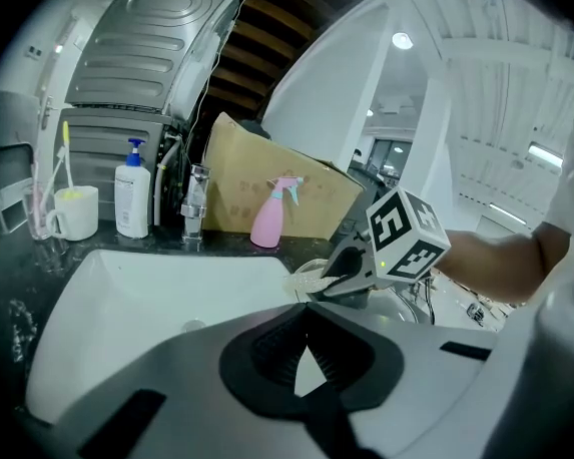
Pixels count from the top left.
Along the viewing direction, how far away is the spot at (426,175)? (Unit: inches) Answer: Its depth is about 37.5 inches.
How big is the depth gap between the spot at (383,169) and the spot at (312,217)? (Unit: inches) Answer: Just about 177.0 inches.
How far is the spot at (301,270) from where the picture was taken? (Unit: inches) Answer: I'd estimate 13.6 inches.
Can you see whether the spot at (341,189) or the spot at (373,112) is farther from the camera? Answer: Farther: the spot at (373,112)
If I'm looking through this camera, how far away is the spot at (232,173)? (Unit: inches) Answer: The spot at (232,173) sits about 14.3 inches away.
